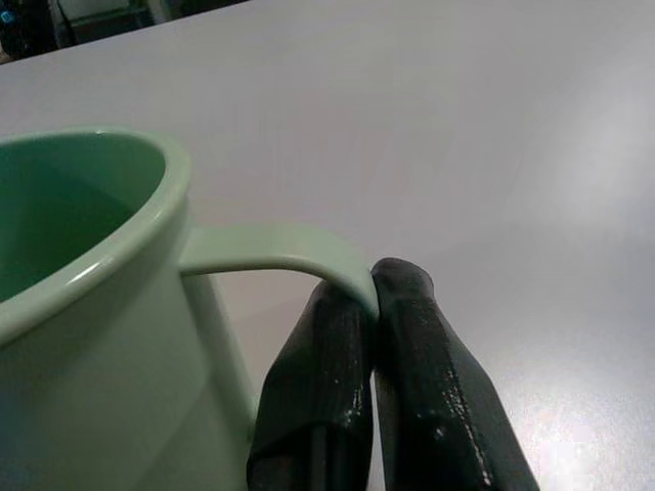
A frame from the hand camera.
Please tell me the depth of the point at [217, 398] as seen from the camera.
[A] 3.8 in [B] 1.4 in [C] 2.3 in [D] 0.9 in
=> [A]
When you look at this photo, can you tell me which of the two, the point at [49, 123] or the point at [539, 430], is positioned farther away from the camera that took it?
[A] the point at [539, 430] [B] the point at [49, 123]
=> [B]
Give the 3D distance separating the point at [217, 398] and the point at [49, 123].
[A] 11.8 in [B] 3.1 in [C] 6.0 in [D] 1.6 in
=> [A]
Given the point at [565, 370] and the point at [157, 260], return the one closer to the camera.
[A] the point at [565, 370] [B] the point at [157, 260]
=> [B]
